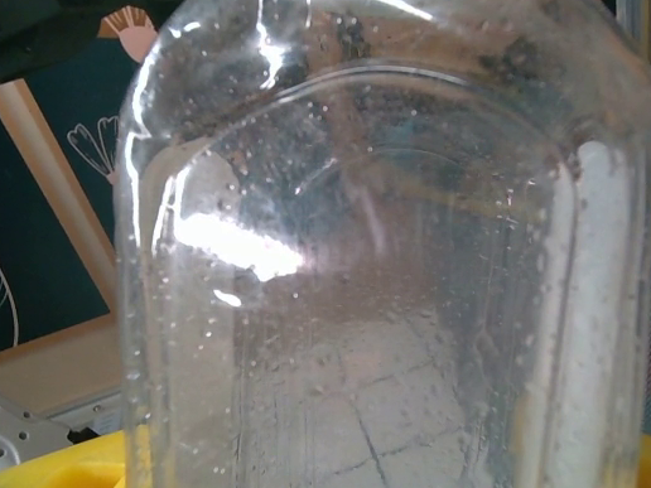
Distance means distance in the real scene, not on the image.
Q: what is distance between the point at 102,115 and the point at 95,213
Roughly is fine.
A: 5 in or so.
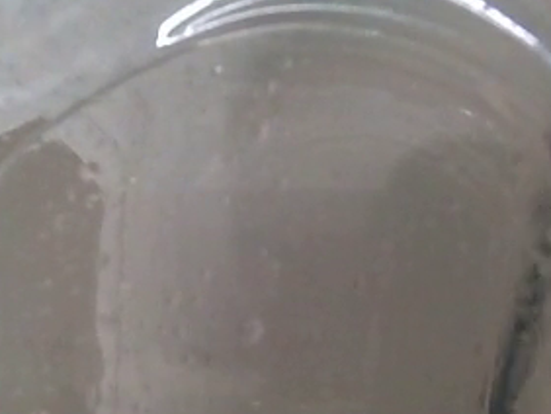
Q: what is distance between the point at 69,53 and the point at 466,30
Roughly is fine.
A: 2 in or so.
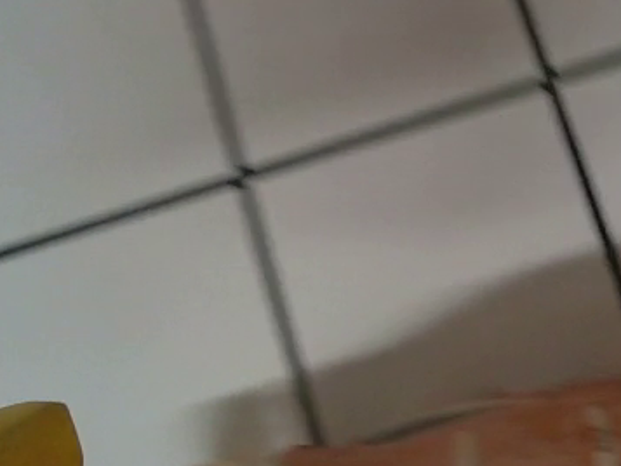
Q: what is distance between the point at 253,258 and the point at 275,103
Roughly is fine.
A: 2 in or so.
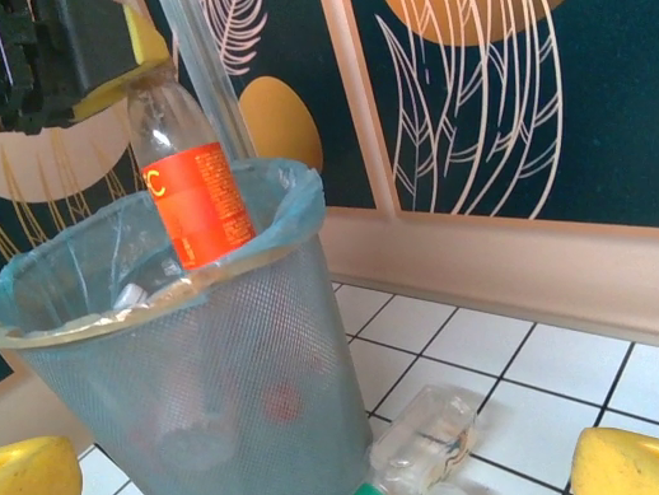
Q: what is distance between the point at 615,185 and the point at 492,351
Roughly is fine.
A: 8 in or so.
